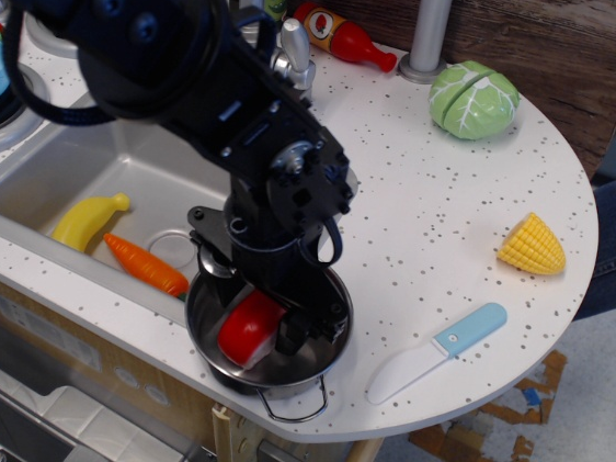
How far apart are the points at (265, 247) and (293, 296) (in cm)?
4.7
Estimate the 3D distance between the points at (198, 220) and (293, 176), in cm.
12.1
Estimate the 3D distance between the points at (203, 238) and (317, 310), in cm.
8.2
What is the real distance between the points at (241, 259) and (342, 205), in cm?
6.8
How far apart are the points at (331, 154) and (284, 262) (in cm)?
6.8
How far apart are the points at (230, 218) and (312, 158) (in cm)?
7.2
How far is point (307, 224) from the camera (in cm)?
29.3
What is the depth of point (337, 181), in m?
0.29
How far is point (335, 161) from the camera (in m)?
0.29
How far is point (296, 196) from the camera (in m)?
0.28
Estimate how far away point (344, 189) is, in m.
0.29
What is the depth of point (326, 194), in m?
0.28
